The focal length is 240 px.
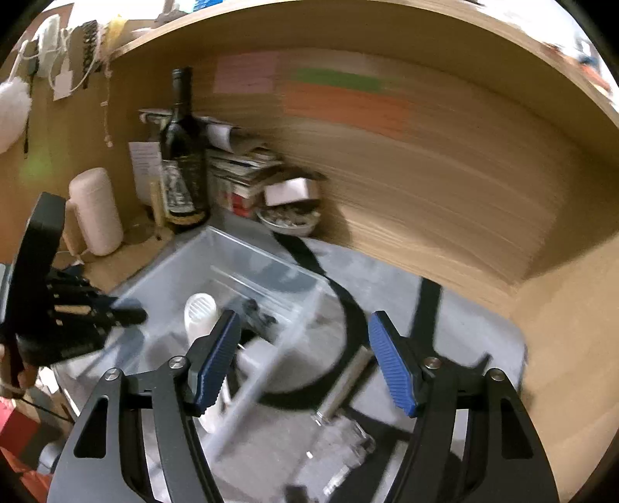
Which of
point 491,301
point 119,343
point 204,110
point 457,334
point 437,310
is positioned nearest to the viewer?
point 119,343

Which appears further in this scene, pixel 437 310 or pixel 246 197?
pixel 246 197

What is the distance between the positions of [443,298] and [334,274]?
0.19m

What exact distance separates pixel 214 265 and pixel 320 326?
0.538ft

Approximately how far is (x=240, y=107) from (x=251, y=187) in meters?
0.19

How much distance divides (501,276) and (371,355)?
0.32 m

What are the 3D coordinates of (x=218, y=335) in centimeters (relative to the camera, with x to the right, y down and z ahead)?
(-3.5, 3.3, 9.0)

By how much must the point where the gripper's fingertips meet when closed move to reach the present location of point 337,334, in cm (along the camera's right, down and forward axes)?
(4.1, 6.1, 15.3)

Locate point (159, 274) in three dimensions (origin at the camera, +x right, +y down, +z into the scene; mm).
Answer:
(-158, 20, 226)

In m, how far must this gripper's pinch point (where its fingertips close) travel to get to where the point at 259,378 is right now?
0.07

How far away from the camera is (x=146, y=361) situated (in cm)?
21.0

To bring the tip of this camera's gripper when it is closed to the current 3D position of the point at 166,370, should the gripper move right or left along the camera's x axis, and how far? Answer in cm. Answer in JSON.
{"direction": "left", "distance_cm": 4.9}

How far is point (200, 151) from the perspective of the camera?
30.2 cm

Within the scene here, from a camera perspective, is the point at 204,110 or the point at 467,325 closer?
the point at 467,325

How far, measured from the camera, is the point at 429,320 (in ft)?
1.01

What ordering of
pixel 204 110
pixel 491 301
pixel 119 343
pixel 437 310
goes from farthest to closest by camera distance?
pixel 204 110
pixel 491 301
pixel 437 310
pixel 119 343

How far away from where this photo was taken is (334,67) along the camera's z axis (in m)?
0.29

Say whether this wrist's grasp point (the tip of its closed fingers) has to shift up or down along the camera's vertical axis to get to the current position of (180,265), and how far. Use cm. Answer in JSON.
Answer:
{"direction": "up", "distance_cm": 2.6}

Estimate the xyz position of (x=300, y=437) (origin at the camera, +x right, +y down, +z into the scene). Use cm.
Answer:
(-0.3, 17.5, 18.2)

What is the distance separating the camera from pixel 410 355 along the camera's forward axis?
7.6 centimetres

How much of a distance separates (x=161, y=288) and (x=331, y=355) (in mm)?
211

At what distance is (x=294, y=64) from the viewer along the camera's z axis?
31.1 cm

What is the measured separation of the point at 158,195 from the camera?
377 millimetres

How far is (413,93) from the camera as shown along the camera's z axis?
0.27m

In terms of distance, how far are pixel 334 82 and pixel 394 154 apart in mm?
154

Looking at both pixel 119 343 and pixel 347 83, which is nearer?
pixel 119 343

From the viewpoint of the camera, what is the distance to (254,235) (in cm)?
38.4
